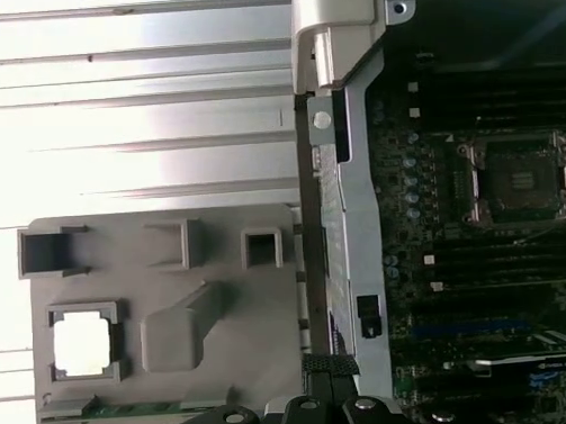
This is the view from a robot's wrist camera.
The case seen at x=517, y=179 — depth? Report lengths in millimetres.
350 millimetres

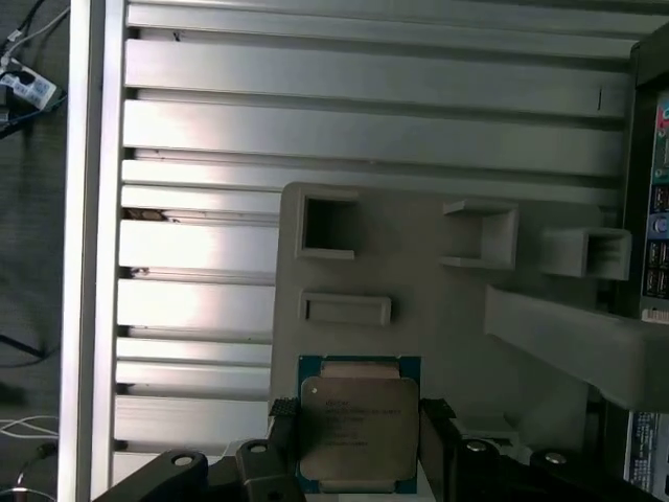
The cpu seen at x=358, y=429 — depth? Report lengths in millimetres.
143 millimetres

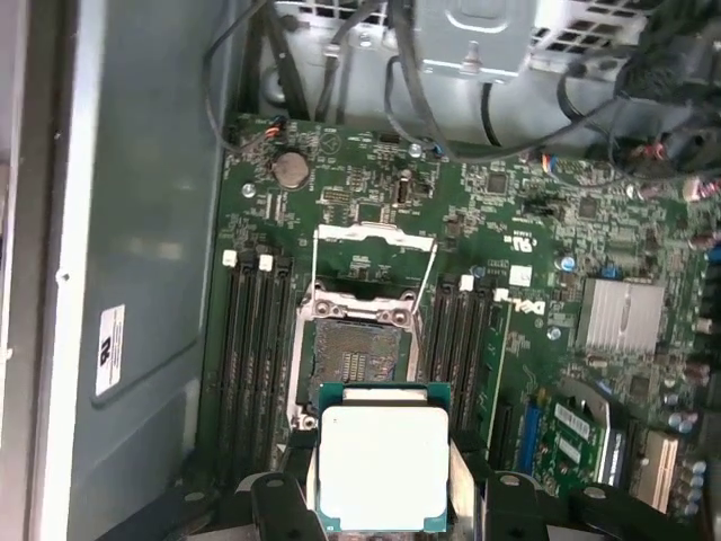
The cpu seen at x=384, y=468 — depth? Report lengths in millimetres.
143 millimetres

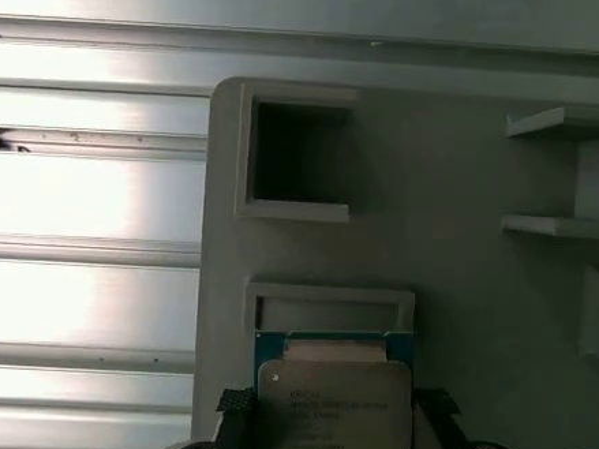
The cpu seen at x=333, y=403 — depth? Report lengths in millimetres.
145 millimetres

